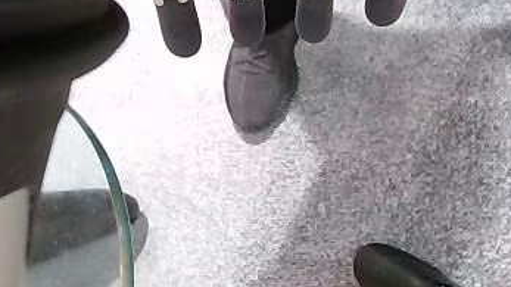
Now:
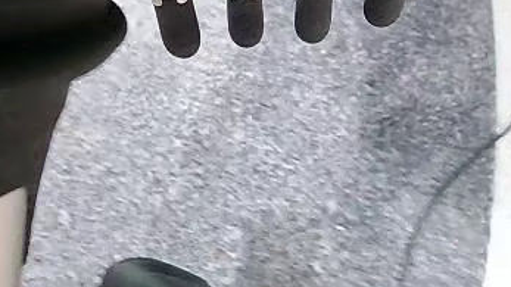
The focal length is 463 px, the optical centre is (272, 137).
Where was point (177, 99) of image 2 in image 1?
[406, 120]
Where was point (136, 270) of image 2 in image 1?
[380, 253]
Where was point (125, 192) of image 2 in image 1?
[368, 193]
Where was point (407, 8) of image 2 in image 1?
out of view
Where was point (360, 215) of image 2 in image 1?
out of view
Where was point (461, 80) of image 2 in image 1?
out of view
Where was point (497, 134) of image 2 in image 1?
out of view
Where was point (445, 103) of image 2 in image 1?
out of view
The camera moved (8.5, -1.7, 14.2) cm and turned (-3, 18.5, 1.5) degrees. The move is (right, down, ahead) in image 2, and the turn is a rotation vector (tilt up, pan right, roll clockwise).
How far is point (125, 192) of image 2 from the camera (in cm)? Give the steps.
Same point in image 1: (368, 193)
Lens distortion: small
Corrected for the turn = (368, 193) rotated by (3, -18.5, -1.5) degrees = (218, 167)
Disparity in x = 218 - 125 = 93 px
Pixels from centre = 218 - 272 = -54 px
Depth = (focal length * move right - pixels from centre * move ahead) / disparity = (463 * 8.5 - (-54) * 14.2) / 93 = (3935.5 - (-766.8)) / 93 = 4702.3 / 93 = 50.6 cm
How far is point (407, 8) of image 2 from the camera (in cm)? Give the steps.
Same point in image 1: out of view, so can't triangulate
Estimated depth ~ 60.3 cm
